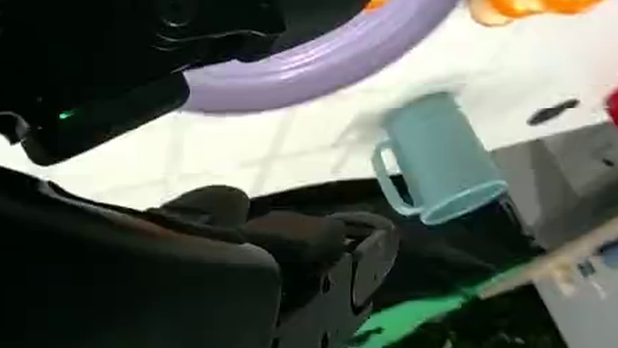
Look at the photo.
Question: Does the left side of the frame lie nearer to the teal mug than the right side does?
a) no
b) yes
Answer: a)

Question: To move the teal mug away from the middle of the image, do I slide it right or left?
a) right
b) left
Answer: a)

